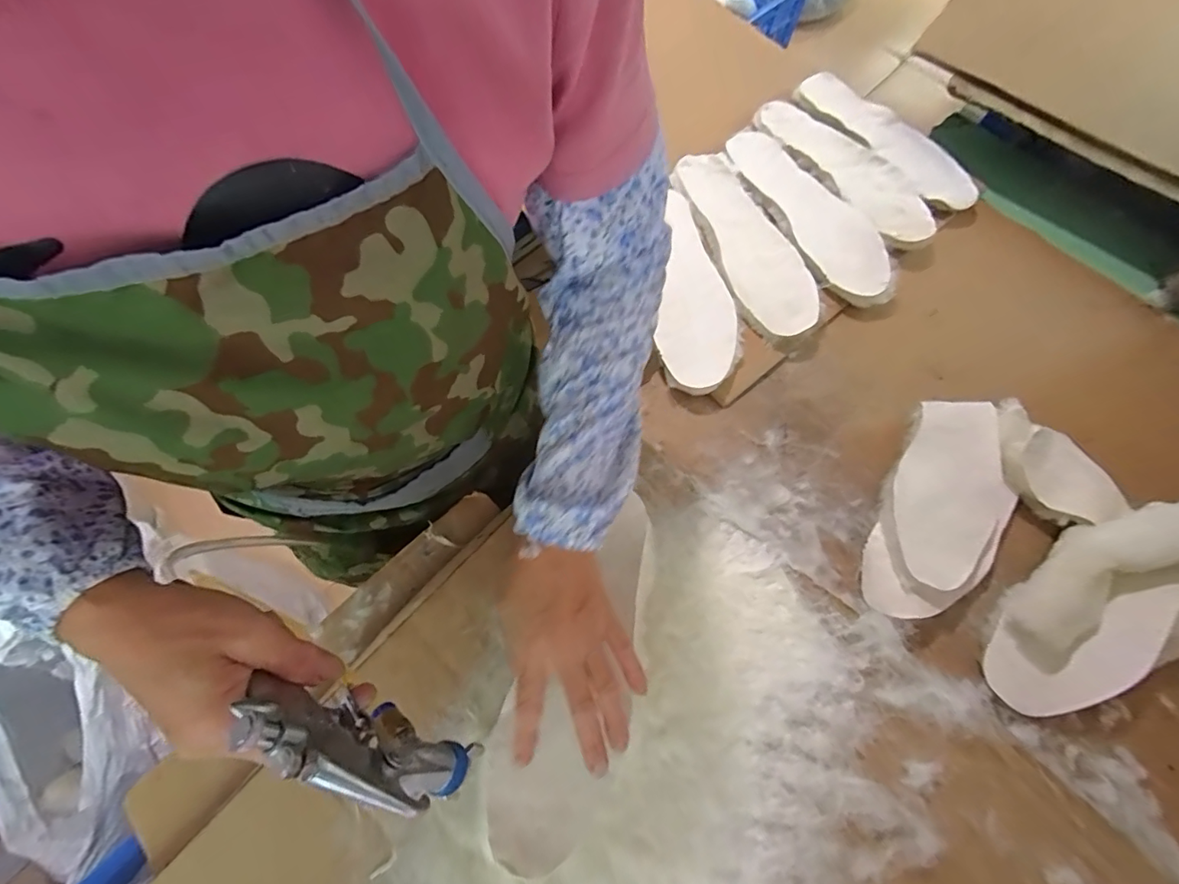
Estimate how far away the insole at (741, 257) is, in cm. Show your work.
Opposite edges: (701, 155), (800, 335)
True size ≈ 24.5 cm
Apparent size = √((800 − 701)² + (335 − 155)²) = 205 px
Focal length ≈ 500 px
Depth = focal length × true size ÷ apparent size = 500 × 24.5 ÷ 205 = 59.8 cm
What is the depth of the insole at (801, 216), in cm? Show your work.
Opposite edges: (752, 130), (886, 302)
True size ≈ 26.9 cm
Apparent size = √((886 − 752)² + (302 − 130)²) = 218 px
Depth = focal length × true size ÷ apparent size = 500 × 26.9 ÷ 218 = 61.7 cm
